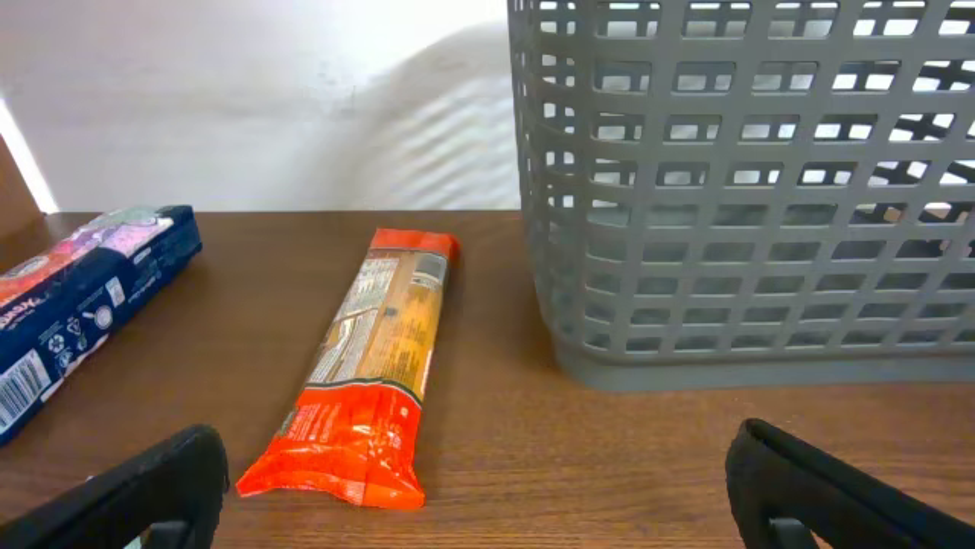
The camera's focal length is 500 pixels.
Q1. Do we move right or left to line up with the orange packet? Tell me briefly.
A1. That's left.

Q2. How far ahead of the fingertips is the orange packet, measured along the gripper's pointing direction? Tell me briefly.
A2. About 12 cm along the axis.

